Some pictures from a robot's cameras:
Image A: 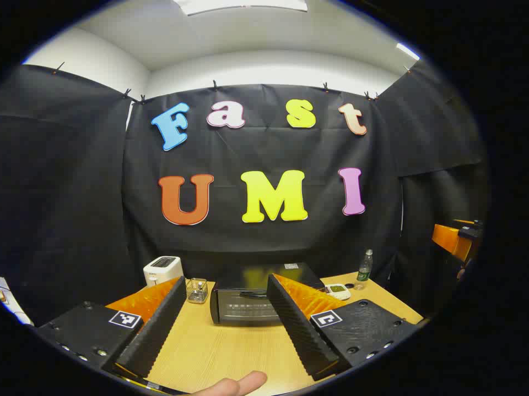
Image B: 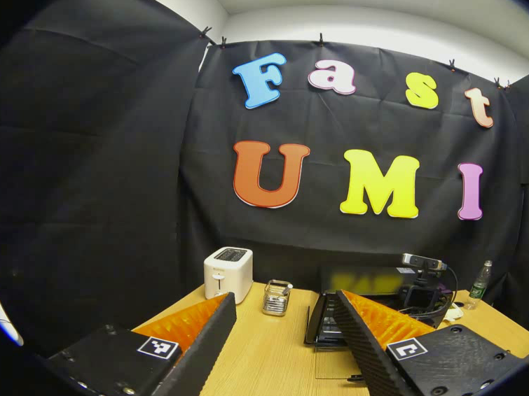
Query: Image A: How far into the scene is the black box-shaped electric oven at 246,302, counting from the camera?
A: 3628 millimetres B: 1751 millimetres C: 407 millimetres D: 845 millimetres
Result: C
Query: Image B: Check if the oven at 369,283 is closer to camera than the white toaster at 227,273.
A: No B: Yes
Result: B
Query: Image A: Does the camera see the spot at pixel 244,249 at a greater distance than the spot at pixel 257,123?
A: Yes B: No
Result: B
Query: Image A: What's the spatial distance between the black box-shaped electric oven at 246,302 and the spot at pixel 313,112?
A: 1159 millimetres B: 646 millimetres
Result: A
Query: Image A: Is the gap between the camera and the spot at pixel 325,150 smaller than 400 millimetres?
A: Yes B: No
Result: B
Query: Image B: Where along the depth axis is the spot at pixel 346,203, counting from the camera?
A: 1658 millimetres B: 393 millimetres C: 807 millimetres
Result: C
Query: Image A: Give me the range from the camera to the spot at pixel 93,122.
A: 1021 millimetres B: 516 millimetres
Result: B
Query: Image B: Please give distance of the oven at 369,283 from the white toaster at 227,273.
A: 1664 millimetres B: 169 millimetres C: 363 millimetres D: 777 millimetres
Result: C
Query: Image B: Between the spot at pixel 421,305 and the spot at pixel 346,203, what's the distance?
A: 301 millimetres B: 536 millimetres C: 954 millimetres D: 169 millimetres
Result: B
